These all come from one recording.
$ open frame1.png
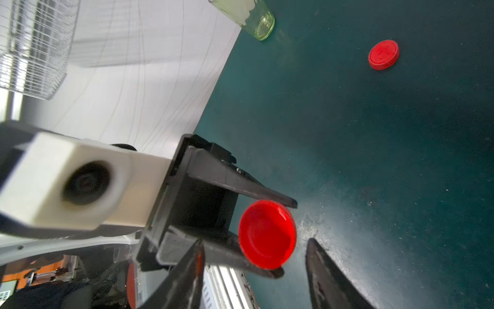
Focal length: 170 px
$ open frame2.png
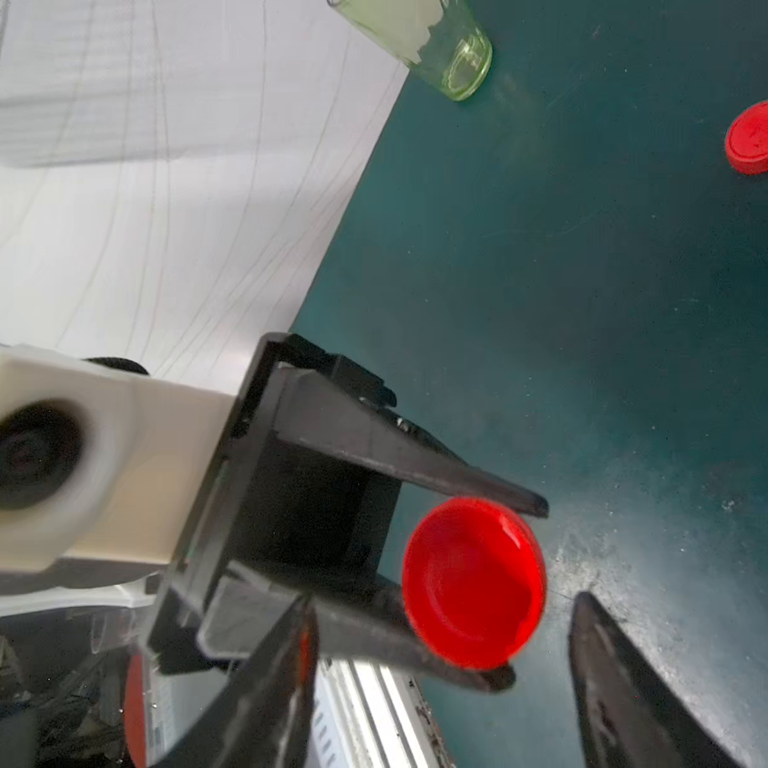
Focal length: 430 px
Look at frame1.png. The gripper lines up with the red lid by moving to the right.
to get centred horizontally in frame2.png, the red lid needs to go left.
